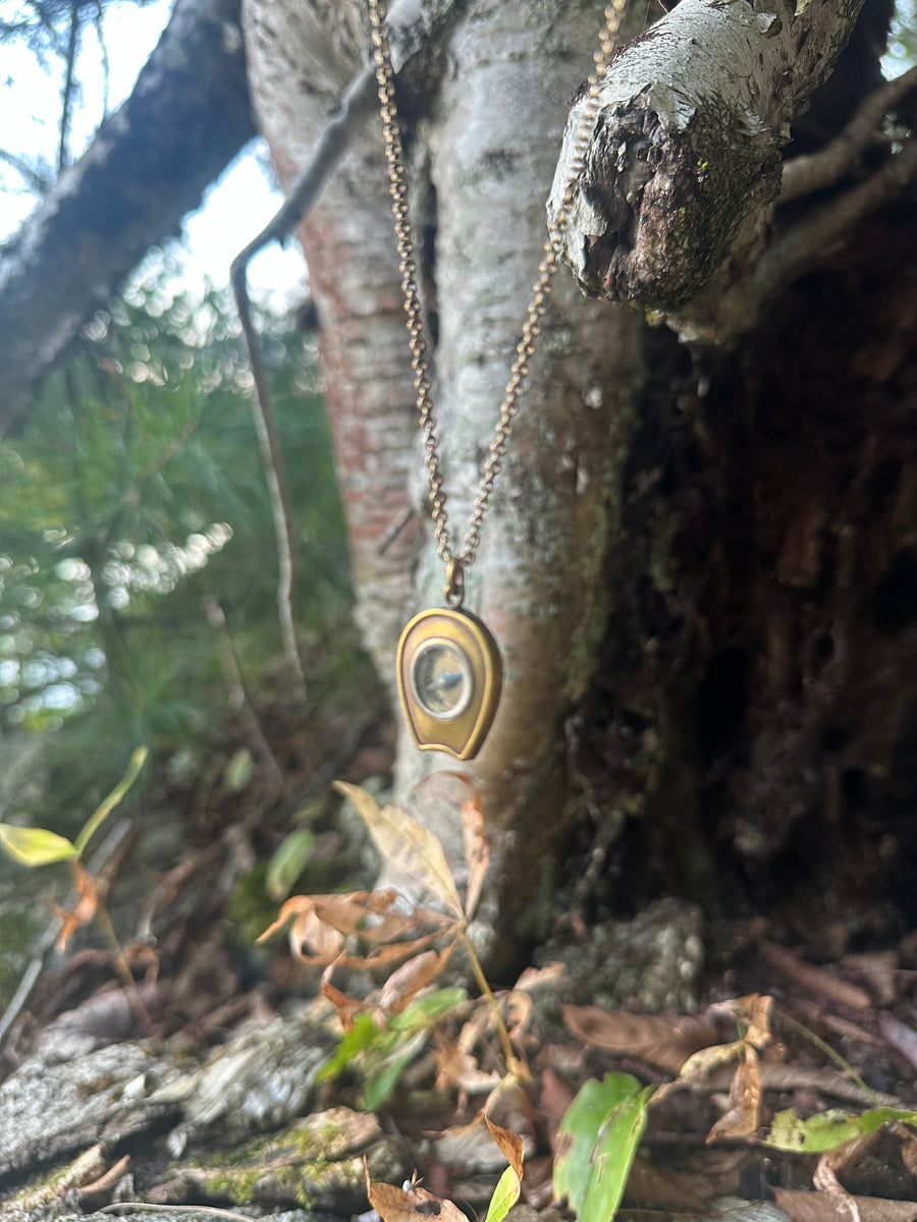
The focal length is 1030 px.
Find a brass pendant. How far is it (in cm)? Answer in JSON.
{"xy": [448, 680], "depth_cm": 21.6}
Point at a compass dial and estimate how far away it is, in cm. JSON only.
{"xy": [441, 678], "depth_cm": 21.8}
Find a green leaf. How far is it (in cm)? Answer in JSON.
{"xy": [387, 1045], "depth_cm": 21.4}
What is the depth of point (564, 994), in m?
0.23
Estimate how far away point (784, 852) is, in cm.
25.3
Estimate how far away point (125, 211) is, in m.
0.32
